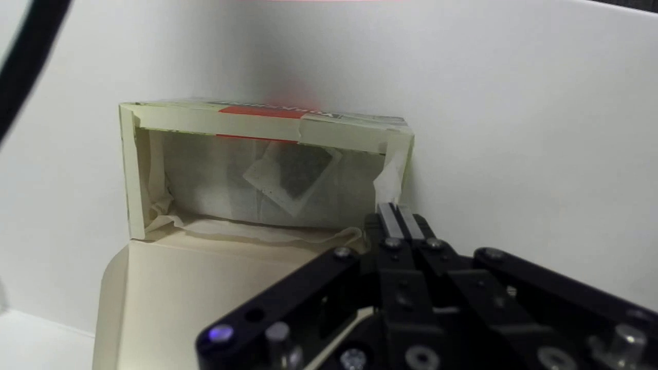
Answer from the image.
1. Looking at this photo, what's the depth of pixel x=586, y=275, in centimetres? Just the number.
42.8
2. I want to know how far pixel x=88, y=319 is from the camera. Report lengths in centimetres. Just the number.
56.2
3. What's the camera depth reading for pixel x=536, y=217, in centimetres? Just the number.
41.7
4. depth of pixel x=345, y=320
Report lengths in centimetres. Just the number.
12.2
